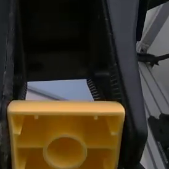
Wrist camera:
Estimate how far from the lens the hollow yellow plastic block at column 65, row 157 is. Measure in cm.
I'd estimate 7.3cm.
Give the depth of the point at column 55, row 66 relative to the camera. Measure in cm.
I'd say 13.6cm.
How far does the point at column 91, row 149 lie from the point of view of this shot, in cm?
7.3cm.
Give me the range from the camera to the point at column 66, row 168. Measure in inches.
2.8in, roughly.
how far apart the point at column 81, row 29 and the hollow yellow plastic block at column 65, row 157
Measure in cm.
I get 7.3cm.
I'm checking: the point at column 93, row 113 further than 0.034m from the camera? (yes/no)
yes
